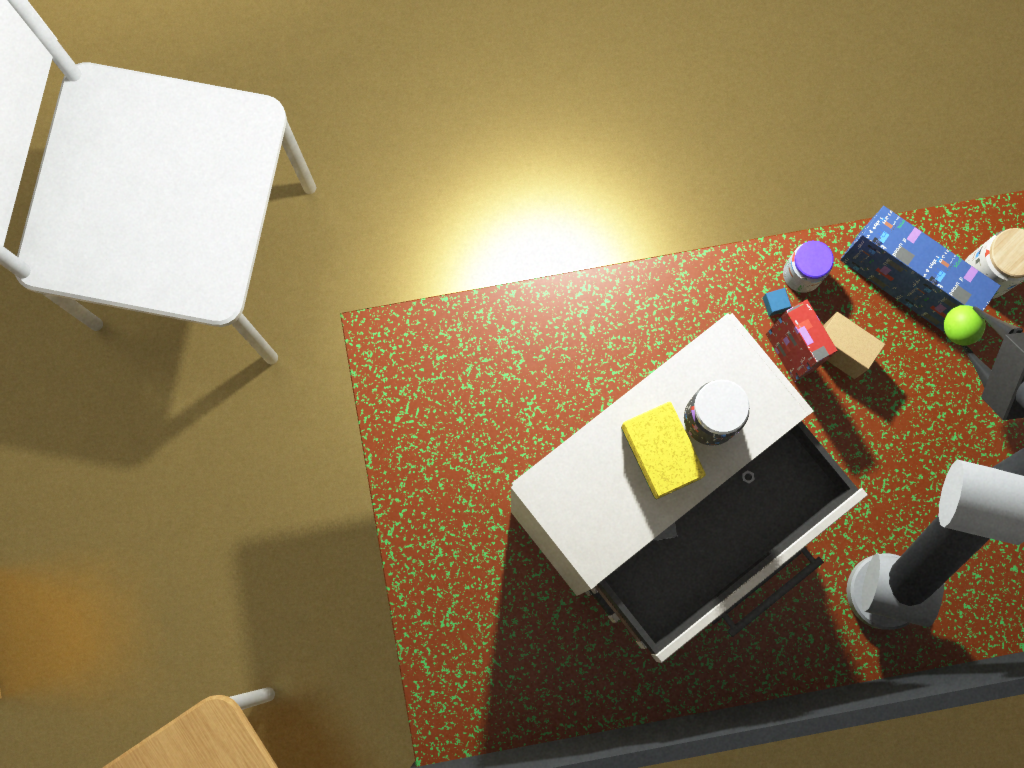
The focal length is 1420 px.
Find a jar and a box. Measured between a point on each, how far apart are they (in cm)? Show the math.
Jar: pixel (716, 412), depth ≈ 180.7 cm
Box: pixel (801, 340), depth ≈ 218.7 cm
Gap across the image ≈ 21.2 cm
Depth gap = 218.7 - 180.7 = 38.0 cm
Straight-line distance = sqrt(gap across the image^2 + depth gap^2) = sqrt(21.2^2 + 38.0^2) = 43.5 cm
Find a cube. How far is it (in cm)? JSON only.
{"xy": [776, 302], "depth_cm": 233.5}
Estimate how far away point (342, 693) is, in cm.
288.3
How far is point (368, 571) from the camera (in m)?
2.924
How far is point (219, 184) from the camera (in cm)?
258.5
